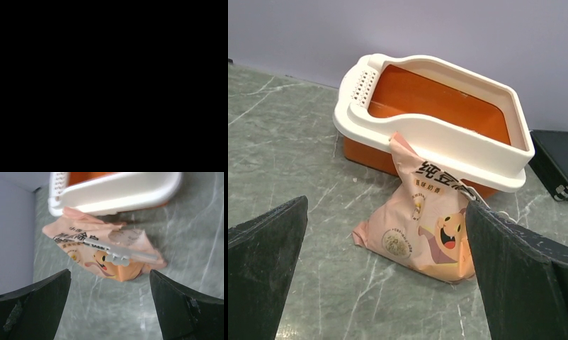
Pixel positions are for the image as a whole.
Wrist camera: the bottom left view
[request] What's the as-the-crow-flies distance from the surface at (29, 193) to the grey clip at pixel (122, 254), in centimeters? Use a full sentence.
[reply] The real-world distance between the surface at (29, 193) and the grey clip at pixel (122, 254) is approximately 72 centimeters.
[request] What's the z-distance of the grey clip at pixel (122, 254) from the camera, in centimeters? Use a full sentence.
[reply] The camera is separated from the grey clip at pixel (122, 254) by 25 centimeters.
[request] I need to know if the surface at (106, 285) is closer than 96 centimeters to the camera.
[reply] Yep
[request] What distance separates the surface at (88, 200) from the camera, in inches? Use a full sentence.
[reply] From the viewpoint of this photo, the surface at (88, 200) is 13 inches away.
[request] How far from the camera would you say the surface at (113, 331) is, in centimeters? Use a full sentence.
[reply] The surface at (113, 331) appears at a camera distance of 39 centimeters.
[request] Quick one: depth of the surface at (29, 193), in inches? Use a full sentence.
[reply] The distance between the lens and the surface at (29, 193) is 28 inches.
